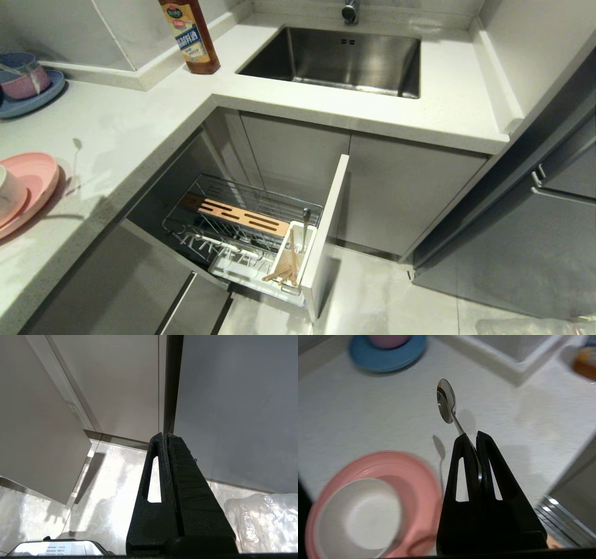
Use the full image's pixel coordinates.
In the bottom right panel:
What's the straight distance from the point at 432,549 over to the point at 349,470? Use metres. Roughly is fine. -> 0.19m
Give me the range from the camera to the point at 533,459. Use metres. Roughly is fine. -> 0.33m
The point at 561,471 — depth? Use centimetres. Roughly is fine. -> 31cm
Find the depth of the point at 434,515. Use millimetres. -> 299mm
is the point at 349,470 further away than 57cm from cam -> Nope
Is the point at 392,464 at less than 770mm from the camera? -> Yep
